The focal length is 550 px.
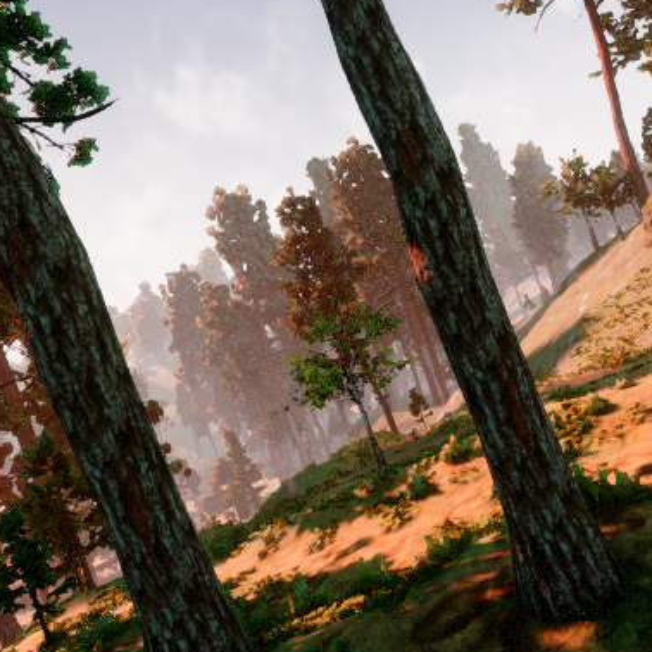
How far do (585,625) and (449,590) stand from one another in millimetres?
1808

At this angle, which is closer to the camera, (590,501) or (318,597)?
(590,501)

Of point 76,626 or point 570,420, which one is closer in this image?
point 570,420

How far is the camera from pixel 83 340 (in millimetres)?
6079

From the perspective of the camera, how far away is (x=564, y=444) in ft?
35.6

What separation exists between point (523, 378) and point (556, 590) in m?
1.73

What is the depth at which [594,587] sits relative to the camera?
4.05m

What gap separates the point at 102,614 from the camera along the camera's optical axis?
626 inches

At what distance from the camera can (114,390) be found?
241 inches

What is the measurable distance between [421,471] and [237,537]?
32.8 ft

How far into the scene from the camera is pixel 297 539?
13406mm

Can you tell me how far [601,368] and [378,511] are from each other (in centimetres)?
1726

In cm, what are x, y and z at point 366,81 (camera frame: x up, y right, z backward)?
(197, 36, -455)

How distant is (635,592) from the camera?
13.2 ft

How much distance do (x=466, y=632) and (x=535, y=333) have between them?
4671cm

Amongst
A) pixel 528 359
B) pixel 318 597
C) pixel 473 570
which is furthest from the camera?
pixel 528 359

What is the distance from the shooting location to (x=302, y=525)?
13768 mm

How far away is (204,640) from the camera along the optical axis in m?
5.75

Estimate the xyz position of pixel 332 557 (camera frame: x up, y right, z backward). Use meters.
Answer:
(-4.78, 0.19, -11.25)

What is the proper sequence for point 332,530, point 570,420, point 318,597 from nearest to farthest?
point 318,597 < point 570,420 < point 332,530

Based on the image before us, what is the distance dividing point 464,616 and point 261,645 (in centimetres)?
302

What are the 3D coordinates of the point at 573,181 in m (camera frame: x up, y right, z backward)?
(14.52, 25.25, -53.34)
